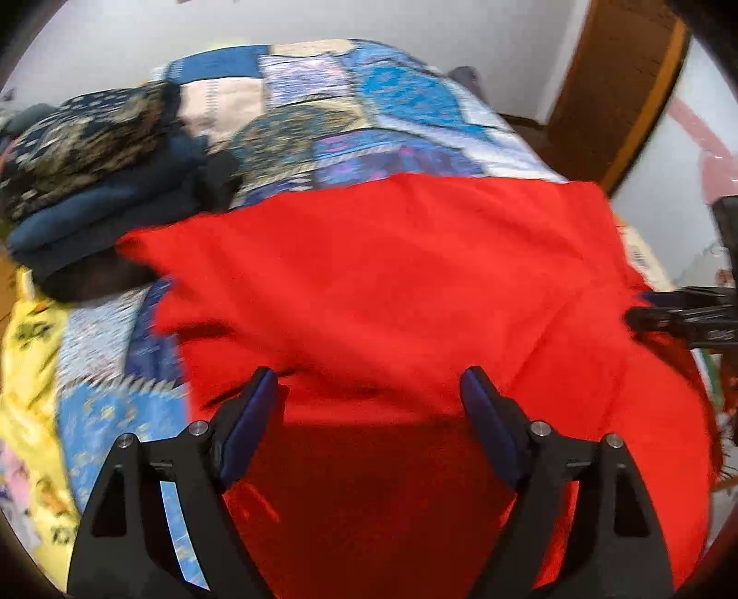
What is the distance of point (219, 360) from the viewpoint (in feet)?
0.455

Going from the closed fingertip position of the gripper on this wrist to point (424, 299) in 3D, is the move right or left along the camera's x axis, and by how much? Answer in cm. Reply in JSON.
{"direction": "right", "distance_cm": 3.0}

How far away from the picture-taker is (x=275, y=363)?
0.139 m

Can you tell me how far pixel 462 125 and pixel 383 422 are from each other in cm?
53.3

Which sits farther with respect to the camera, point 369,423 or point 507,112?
point 507,112

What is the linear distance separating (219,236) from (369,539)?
19.2cm

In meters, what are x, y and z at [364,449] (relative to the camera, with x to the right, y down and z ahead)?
(-0.002, 0.069, 0.115)

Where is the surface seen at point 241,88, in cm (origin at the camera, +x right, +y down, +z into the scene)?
(-23.6, -38.5, 37.8)

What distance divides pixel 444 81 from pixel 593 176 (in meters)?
1.593

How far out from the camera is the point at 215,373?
0.135 metres

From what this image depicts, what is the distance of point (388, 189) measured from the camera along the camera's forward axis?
202 millimetres

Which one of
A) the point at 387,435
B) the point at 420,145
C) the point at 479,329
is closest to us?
the point at 387,435

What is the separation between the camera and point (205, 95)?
341 mm

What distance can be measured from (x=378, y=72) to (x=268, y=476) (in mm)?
584

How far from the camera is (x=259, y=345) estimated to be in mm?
143

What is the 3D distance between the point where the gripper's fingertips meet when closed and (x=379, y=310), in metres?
0.034

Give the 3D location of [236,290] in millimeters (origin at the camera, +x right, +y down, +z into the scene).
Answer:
(-77, -3, 151)

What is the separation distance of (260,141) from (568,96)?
214.5 centimetres

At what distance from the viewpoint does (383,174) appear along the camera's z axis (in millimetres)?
256

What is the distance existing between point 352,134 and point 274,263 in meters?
0.208

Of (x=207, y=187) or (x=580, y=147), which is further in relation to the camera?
(x=580, y=147)

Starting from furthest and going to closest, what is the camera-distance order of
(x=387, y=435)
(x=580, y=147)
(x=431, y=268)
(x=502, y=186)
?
1. (x=580, y=147)
2. (x=502, y=186)
3. (x=431, y=268)
4. (x=387, y=435)

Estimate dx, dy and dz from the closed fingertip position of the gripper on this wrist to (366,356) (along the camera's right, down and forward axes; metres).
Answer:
(-0.001, -0.007, 0.000)

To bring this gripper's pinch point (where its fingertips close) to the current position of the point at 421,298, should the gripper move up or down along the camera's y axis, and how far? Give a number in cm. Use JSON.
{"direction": "up", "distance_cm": 3.3}

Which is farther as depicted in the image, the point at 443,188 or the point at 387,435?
the point at 443,188

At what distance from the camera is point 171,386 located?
0.180 m

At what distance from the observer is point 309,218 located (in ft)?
0.600
